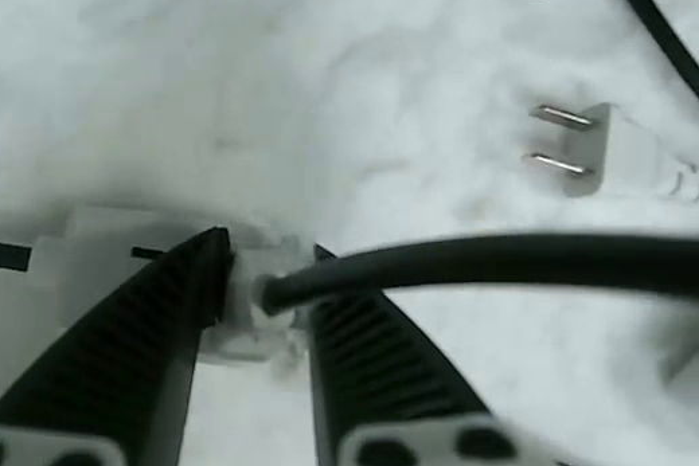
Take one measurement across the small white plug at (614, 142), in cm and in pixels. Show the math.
Physical size ~ 2.1 cm
Opposite edges: (613, 195), (616, 108)
Size in the image = sqrt((616 - 613)**2 + (195 - 108)**2) = 87 px
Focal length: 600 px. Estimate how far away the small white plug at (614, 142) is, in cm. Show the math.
Distance from the camera = focal length * physical size / size in the image = 600 * 2.1 / 87 = 14.5 cm
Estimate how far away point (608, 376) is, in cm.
14.3
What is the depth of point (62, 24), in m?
0.14
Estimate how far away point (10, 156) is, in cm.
13.5
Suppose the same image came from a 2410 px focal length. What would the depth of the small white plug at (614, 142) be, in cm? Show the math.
Distance from the camera = focal length * physical size / size in the image = 2410 * 2.1 / 87 = 58.2 cm
